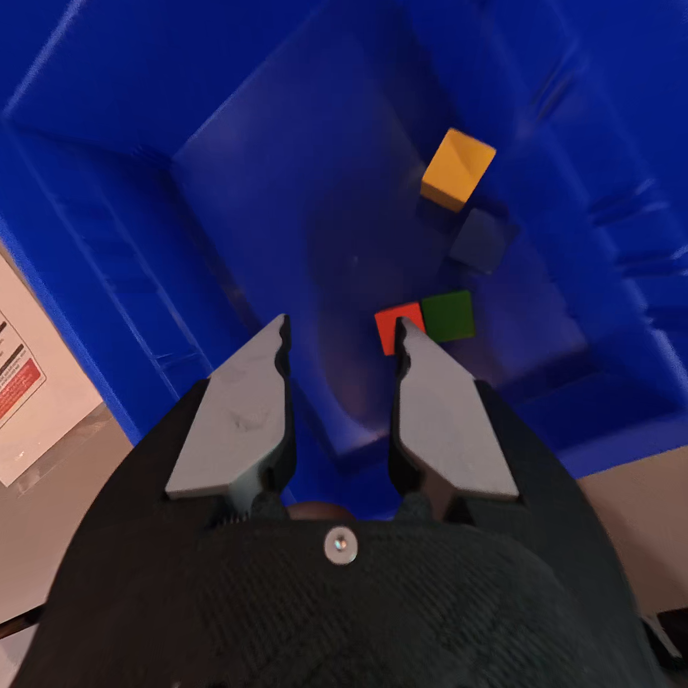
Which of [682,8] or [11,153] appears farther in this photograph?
[11,153]

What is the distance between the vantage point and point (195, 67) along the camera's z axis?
162mm

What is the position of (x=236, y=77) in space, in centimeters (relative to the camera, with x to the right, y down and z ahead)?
(-6.6, -16.4, 17.7)

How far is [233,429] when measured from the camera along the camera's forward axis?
0.075 m

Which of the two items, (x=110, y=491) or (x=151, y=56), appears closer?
(x=110, y=491)

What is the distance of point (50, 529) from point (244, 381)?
1.431ft

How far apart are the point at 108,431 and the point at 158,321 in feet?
0.646

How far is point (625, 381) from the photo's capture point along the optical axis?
0.484ft

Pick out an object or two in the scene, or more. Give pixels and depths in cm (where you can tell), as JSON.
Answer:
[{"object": "orange cube", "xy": [389, 329]}, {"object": "blue bin", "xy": [156, 156], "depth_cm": 19.7}, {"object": "white label sheet", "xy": [22, 383], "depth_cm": 29.1}, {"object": "green cube", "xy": [448, 315], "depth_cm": 15.6}, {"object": "dark blue cube", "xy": [478, 240], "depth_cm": 14.4}, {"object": "yellow cube", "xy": [457, 169], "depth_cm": 14.1}]

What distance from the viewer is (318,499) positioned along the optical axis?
0.623ft

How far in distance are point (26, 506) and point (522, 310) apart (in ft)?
1.774

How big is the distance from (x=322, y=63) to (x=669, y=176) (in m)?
0.181

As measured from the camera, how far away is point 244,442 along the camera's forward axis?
0.072 meters

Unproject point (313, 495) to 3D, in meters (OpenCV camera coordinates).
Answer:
(-0.020, 0.100, 0.190)

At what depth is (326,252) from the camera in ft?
0.627

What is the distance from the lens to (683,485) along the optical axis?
0.168 metres

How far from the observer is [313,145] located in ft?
0.592

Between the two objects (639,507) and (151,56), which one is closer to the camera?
(151,56)
